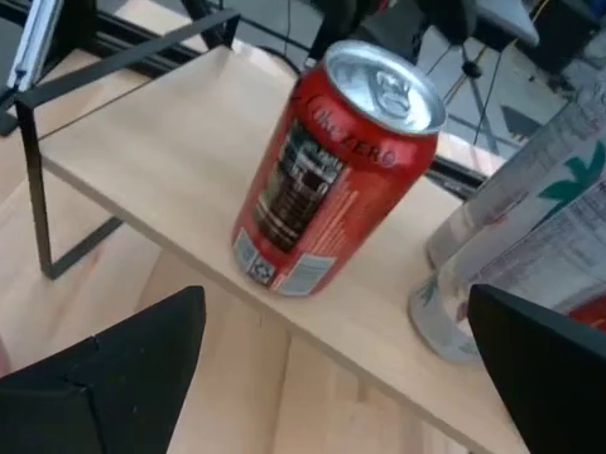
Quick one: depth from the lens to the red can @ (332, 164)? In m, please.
0.154 metres
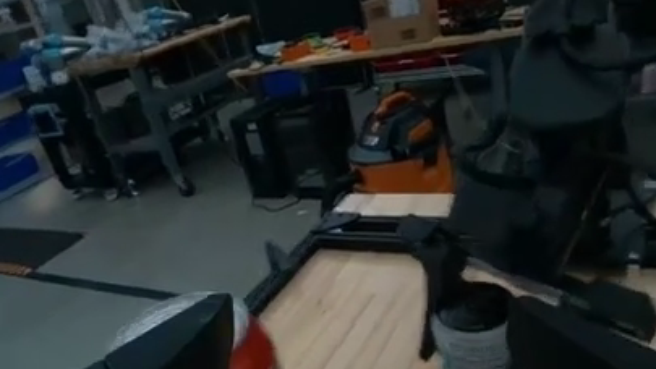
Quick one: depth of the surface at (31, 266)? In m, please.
3.104 metres
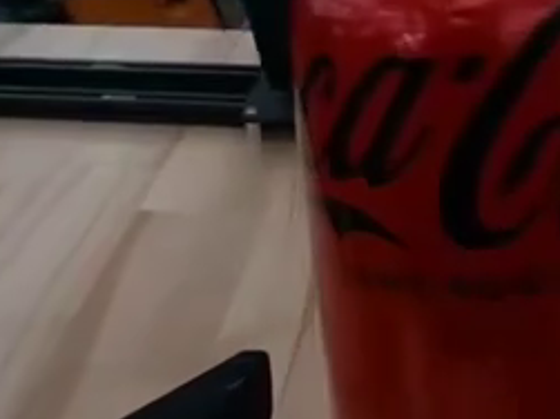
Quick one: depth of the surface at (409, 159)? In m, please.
0.122 metres
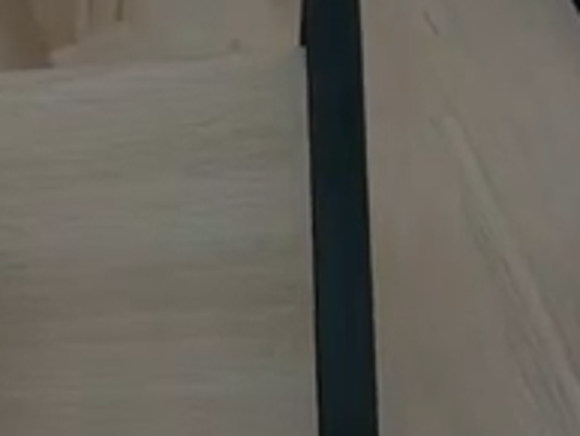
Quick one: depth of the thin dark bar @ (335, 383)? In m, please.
0.190 metres
